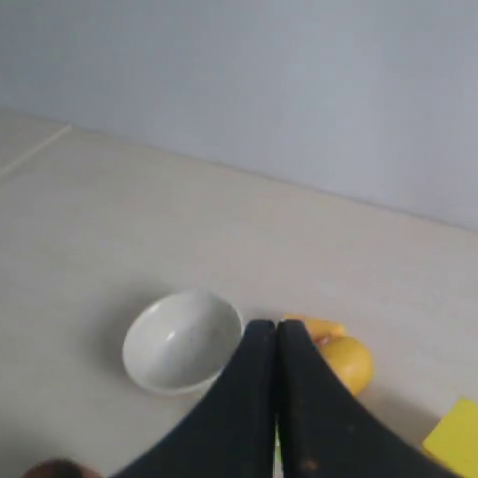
L/R of the yellow cube at (470, 442) w.r.t. gripper:
right
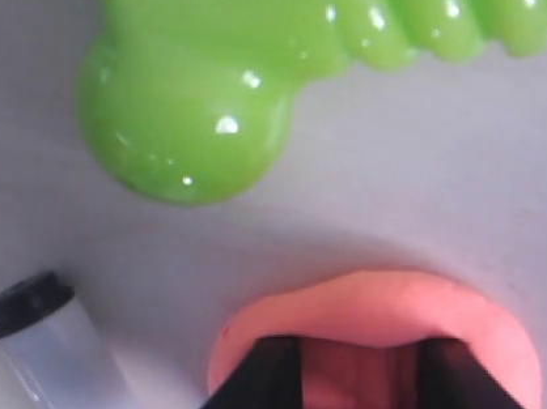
L/R of the green ribbed toy at (236, 7) w.r.t. gripper:
left
